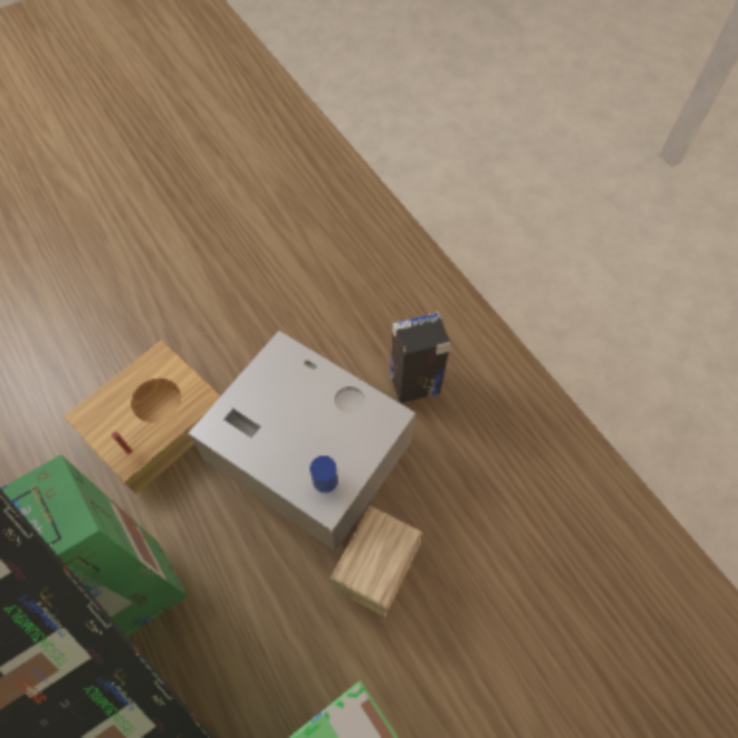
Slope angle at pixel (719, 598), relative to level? 0°
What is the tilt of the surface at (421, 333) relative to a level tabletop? 0°
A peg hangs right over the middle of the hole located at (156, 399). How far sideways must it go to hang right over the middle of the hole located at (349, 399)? 127 mm
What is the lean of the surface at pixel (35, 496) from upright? 90°
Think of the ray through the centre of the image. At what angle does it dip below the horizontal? 61°
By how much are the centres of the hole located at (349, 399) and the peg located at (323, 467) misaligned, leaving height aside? 54 mm
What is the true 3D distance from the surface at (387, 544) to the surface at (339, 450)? 61 mm
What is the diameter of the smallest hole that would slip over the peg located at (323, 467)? 15 mm
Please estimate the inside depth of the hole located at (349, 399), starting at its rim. 5 mm
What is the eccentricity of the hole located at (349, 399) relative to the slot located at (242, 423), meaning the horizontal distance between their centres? 66 mm
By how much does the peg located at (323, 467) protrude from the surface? 21 mm
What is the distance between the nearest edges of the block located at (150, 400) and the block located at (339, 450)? 9 mm
